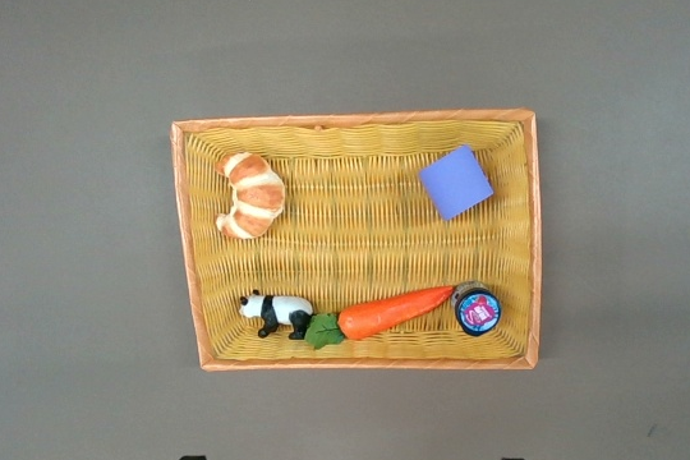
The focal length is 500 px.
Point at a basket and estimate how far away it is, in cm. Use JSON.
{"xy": [359, 237], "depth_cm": 60.4}
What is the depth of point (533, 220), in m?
0.53
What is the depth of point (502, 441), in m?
0.65
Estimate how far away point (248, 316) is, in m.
0.60
